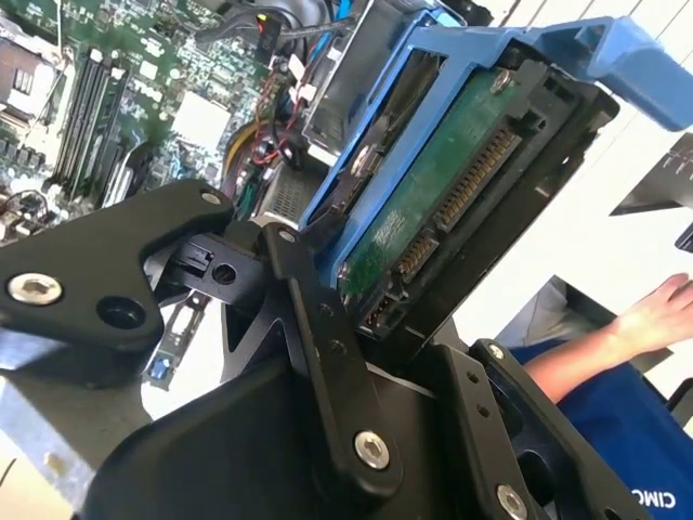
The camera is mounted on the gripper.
(1) depth of the point at column 78, row 424
Measure in inches. Format: JSON
Solution: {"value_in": 2.4}
(2) Give me the range from the camera to the point at column 504, row 132. Measure in inches. Format: JSON
Solution: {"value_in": 3.7}
(3) Find the distance between the point at column 619, row 29 and the camera. Measure in inches. Format: JSON
Solution: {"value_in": 2.9}
